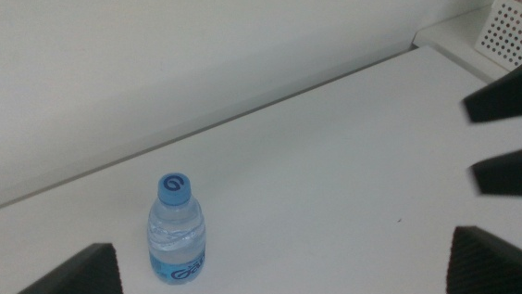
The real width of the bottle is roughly 2.4 in.
